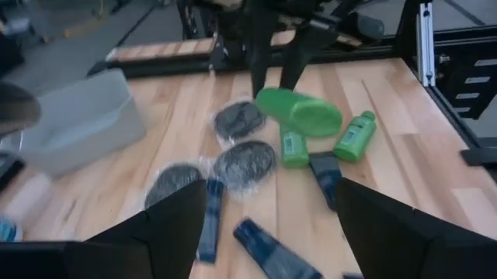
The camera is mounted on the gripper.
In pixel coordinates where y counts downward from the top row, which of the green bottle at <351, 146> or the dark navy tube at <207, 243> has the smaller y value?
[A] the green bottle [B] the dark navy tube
A

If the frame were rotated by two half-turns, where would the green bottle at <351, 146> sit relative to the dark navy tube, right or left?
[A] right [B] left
A

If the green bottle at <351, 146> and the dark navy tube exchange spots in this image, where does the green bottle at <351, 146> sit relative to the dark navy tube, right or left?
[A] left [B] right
A

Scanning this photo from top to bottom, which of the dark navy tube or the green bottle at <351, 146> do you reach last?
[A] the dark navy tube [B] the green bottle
A

